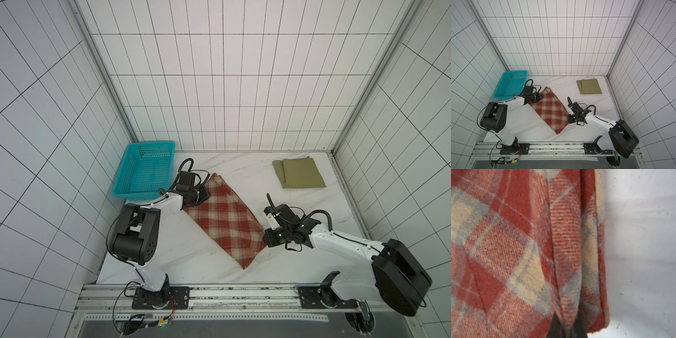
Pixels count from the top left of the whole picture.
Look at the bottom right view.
1. Which lies at the greater depth: the point at 469,326 or the point at 521,292?
point at 469,326
2. depth check: the point at 567,178 vs the plaid skirt at 498,226, which is farther
plaid skirt at 498,226
3. Tell me: the point at 641,264 or the point at 460,206, which is nearer the camera?
point at 641,264
4. How far does the point at 536,316 lie from the point of view of this shot, in cm? Just the number.
11.9
